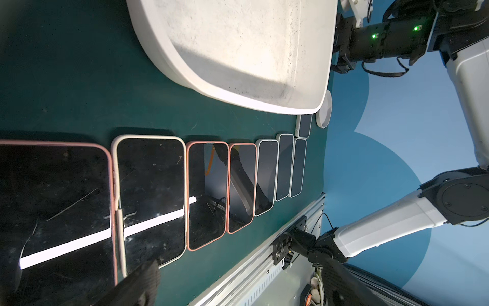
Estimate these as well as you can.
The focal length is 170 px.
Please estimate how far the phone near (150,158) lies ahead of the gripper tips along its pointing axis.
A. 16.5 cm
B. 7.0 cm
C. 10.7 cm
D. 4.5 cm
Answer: C
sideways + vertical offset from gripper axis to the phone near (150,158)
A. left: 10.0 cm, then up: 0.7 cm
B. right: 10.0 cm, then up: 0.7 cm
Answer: A
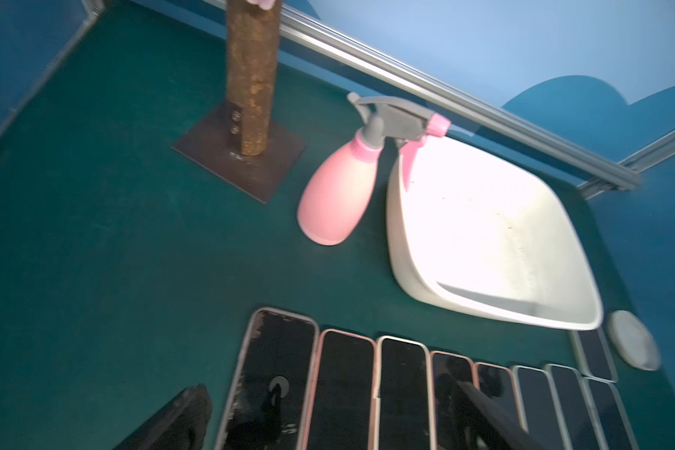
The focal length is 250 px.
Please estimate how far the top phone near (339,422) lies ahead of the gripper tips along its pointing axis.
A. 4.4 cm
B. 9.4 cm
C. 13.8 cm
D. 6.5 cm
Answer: B
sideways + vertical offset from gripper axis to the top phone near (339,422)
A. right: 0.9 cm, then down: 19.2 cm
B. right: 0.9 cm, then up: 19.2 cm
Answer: A
